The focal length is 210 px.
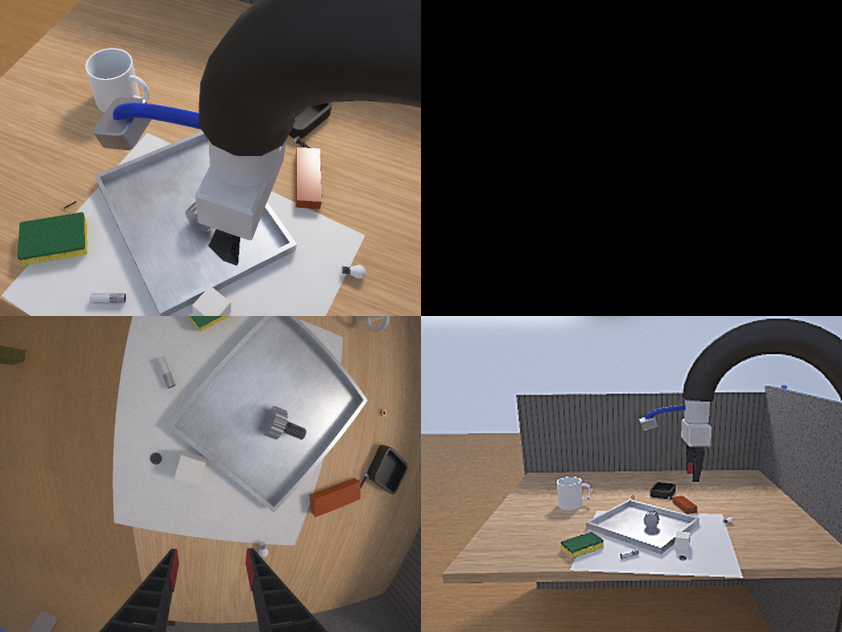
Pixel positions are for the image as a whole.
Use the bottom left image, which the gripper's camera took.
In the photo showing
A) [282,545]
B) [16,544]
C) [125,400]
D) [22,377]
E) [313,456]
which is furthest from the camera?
[16,544]

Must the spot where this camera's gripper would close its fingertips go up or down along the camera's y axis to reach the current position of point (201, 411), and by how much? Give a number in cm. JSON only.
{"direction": "up", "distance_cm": 16.6}

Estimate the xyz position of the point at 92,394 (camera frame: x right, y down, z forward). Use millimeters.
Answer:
(-577, -391, 866)

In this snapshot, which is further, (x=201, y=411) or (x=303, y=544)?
(x=303, y=544)

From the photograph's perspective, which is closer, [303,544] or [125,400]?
[125,400]

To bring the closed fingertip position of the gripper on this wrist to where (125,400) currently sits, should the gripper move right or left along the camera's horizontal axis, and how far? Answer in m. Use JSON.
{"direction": "left", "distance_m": 0.139}

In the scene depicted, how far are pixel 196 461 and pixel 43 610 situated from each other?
264.0cm

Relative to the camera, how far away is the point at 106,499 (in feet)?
3.391

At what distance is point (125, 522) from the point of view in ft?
1.233

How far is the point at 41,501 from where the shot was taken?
1.037 meters

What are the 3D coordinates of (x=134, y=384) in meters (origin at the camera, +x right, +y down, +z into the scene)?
(-0.123, -0.143, 0.302)

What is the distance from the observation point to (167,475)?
34.8 centimetres

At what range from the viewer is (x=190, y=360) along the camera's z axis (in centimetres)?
29.2

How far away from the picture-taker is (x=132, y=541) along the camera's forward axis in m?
1.117

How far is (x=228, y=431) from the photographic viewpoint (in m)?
0.325

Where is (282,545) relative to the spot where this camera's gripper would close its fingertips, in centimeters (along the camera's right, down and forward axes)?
(14.7, 7.7, 23.0)

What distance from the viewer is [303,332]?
0.263m

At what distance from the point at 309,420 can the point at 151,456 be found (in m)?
0.271

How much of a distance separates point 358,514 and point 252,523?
0.822ft

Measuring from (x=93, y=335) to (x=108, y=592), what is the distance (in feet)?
5.449

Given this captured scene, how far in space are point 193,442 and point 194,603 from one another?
1.284ft

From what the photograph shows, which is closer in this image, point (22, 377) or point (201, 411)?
point (201, 411)

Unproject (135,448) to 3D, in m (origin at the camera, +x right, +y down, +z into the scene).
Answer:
(-0.124, -0.043, 0.333)

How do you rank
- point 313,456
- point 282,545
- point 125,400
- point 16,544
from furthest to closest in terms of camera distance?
point 16,544 → point 282,545 → point 313,456 → point 125,400

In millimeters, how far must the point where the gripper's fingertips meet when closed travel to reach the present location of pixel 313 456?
266

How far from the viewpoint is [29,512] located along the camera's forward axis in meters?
1.064

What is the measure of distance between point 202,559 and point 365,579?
507mm
